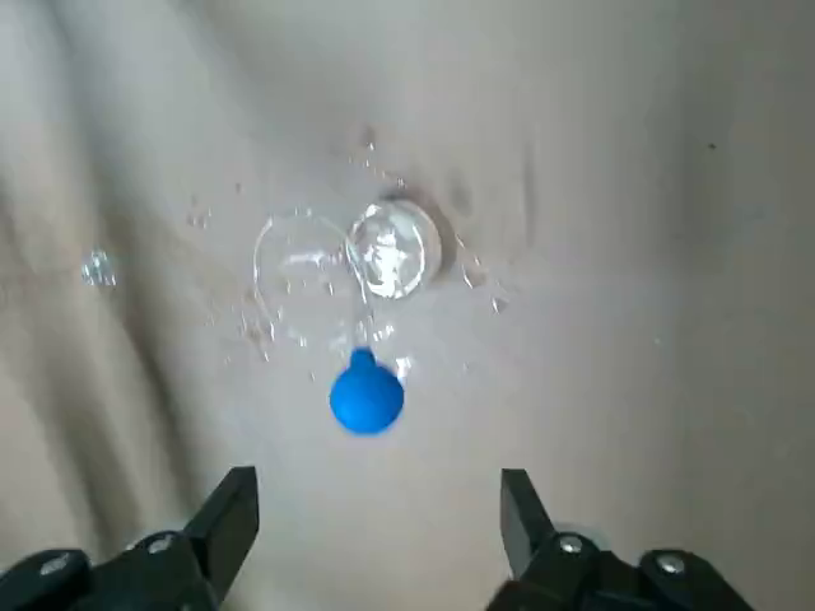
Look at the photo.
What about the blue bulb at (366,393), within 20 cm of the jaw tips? Yes.
